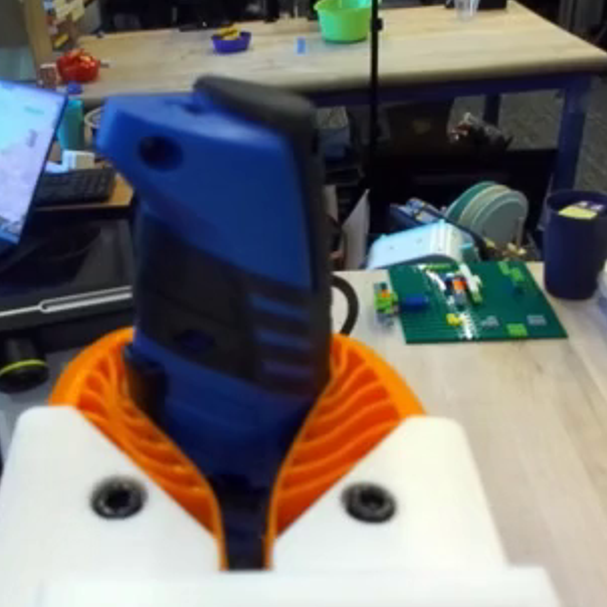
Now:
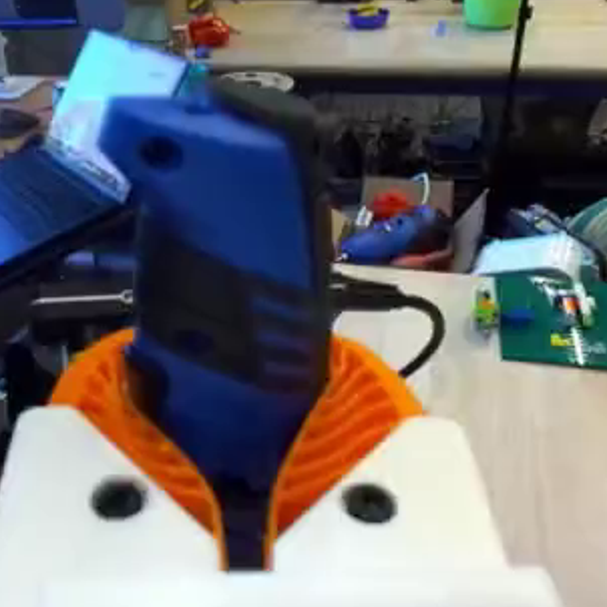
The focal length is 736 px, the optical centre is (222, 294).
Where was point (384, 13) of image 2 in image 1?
[246, 35]
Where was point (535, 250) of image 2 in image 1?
[420, 240]
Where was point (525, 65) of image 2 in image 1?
[383, 72]
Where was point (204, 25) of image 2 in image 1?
[71, 61]
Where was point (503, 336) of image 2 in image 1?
[404, 322]
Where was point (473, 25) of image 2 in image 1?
[330, 40]
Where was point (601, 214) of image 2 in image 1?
[473, 199]
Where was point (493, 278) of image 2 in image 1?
[386, 270]
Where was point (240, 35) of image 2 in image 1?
[108, 68]
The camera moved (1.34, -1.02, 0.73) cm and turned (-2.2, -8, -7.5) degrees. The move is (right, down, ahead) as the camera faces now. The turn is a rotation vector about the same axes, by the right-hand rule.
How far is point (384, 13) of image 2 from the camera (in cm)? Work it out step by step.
Match in image 1: (246, 35)
Lens distortion: small
With the camera's turn undone = (246, 35) rotated by (2.2, 8, 7.5) degrees = (388, 10)
Shift in x = 388 - 384 = 4 px, too small to triangulate
Depth by eye: about 234.5 cm
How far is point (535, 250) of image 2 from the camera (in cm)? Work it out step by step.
Match in image 1: (420, 240)
Lens distortion: small
With the camera's turn undone = (420, 240) rotated by (2.2, 8, 7.5) degrees = (543, 243)
Shift in x = 543 - 535 = 8 px, too small to triangulate
Depth by eye: about 88.0 cm
